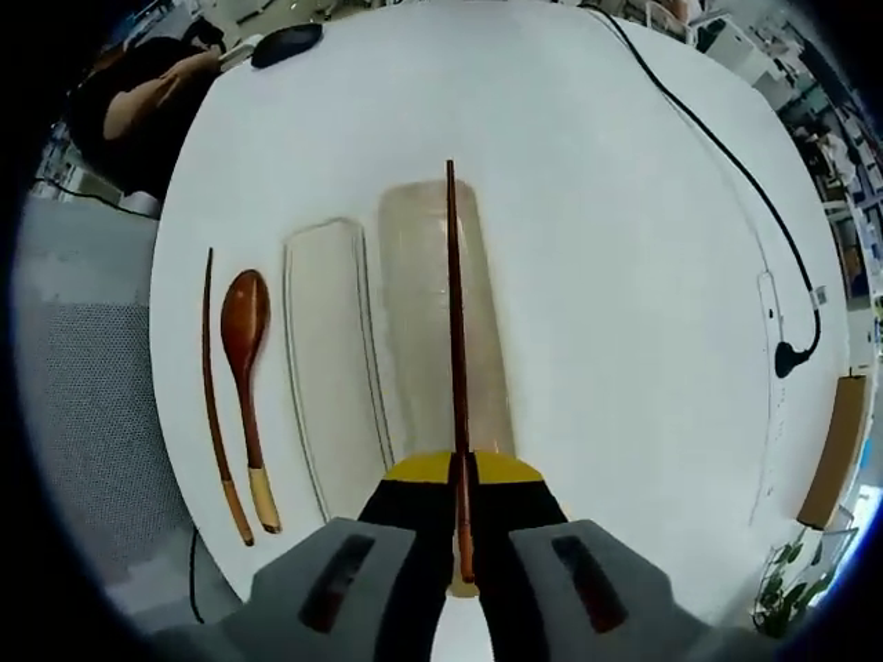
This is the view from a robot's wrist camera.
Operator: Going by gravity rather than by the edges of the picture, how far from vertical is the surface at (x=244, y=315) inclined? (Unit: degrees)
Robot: 88°
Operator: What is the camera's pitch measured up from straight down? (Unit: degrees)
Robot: 5°
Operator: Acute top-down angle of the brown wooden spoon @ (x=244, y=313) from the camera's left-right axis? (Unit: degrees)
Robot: 86°
